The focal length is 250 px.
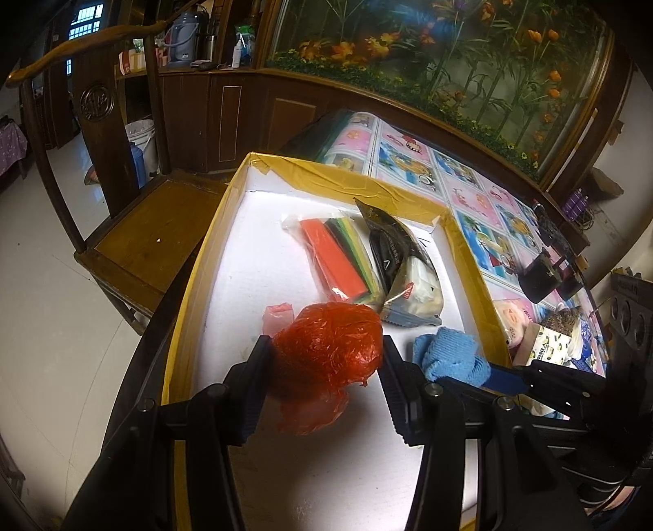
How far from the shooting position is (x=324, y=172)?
231 mm

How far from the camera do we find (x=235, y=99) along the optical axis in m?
1.05

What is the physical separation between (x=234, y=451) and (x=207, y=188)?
2.331 ft

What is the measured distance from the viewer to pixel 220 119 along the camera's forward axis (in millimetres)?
1109

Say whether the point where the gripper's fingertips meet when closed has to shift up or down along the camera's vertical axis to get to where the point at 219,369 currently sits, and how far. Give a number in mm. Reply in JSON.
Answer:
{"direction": "down", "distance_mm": 23}

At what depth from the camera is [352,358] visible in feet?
0.32

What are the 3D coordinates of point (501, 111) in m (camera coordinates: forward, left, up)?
(0.924, -0.991, 0.925)

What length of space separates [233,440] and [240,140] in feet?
5.11

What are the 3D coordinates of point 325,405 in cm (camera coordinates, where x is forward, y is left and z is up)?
(9.8, 0.0, -5.6)

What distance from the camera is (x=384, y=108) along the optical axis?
1.03 meters

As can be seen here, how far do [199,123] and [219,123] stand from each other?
115 mm

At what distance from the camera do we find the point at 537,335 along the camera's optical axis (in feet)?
0.60

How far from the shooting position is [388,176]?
35.9 centimetres

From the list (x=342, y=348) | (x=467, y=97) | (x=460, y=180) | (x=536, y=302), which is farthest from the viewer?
(x=467, y=97)

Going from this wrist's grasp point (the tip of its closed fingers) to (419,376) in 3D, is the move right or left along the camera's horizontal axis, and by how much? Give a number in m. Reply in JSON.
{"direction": "right", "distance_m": 0.036}

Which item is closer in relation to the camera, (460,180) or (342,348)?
(342,348)

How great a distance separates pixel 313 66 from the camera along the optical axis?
959mm

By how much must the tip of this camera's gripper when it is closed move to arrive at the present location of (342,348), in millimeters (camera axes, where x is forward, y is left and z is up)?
(-29, -7, 4)

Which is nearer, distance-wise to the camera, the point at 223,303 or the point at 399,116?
the point at 223,303

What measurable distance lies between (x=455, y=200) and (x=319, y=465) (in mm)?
449

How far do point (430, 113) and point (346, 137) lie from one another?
1.04 metres

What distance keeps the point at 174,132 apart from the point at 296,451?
162.6 cm

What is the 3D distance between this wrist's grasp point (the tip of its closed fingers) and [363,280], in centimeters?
7.0

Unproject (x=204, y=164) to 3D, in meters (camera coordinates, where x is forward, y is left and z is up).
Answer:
(1.274, 0.726, 0.660)

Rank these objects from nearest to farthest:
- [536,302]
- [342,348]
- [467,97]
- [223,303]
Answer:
[342,348], [223,303], [536,302], [467,97]

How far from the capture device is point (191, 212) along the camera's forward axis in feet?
1.91

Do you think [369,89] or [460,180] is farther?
[369,89]
